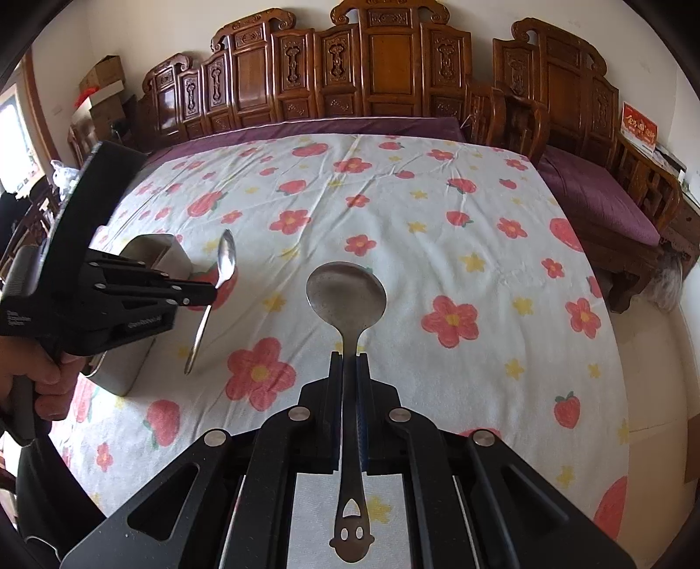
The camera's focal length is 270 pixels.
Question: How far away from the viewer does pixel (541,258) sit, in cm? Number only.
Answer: 27.5

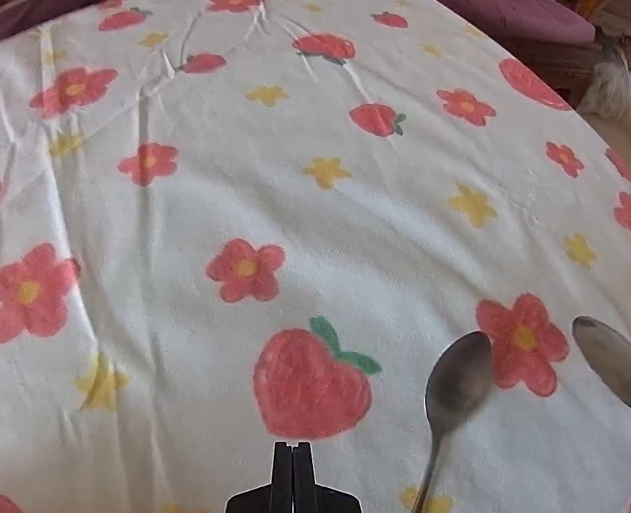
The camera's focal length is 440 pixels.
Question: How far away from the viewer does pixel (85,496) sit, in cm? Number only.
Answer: 13.6

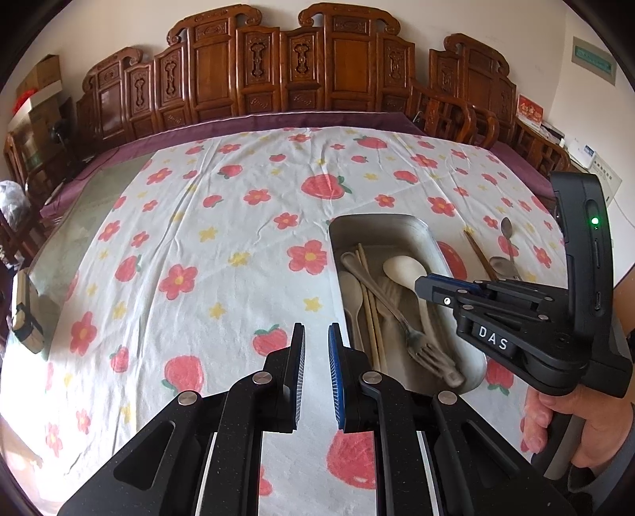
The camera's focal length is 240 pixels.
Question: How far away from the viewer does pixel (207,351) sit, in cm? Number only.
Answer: 22.3

